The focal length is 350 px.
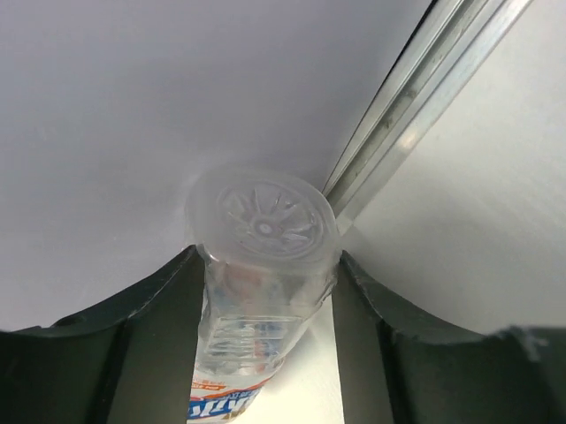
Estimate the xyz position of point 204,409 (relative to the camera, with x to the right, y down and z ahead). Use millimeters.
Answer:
(-39, 98, 174)

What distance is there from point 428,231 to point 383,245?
0.022m

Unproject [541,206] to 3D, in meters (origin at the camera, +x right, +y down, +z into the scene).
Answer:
(0.076, -0.003, 0.100)

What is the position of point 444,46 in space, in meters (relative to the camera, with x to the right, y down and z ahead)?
(0.054, -0.056, 0.114)

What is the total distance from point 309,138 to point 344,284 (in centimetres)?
6.4

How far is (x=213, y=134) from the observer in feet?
0.408

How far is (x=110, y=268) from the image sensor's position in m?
0.157

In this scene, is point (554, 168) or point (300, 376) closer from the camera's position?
point (554, 168)

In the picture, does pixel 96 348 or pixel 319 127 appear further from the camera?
pixel 319 127

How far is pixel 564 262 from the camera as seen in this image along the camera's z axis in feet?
0.319

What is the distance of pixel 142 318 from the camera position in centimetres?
7.6

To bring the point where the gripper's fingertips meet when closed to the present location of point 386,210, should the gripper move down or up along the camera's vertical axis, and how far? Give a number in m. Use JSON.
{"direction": "up", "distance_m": 0.019}

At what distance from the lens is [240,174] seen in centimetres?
14.7

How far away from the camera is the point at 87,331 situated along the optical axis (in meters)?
0.059

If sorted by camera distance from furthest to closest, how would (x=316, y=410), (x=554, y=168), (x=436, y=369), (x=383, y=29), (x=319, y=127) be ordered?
(x=316, y=410) > (x=319, y=127) > (x=383, y=29) > (x=554, y=168) > (x=436, y=369)

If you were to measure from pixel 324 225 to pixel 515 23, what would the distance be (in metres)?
0.091

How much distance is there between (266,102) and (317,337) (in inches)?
5.05

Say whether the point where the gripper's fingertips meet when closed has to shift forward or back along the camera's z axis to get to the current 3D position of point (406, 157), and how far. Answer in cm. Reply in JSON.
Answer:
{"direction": "back", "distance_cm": 1.8}

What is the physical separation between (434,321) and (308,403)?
0.160m

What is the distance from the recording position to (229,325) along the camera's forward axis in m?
0.142

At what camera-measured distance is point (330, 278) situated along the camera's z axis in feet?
0.457

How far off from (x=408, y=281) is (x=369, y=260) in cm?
2.0

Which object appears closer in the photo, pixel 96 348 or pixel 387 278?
pixel 96 348

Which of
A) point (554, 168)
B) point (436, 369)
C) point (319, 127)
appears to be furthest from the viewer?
point (319, 127)

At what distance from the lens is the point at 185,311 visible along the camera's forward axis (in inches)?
4.24

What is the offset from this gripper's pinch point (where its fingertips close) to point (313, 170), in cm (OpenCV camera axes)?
(2.0, -3.8, 1.1)

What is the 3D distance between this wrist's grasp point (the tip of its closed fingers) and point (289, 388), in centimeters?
11.6
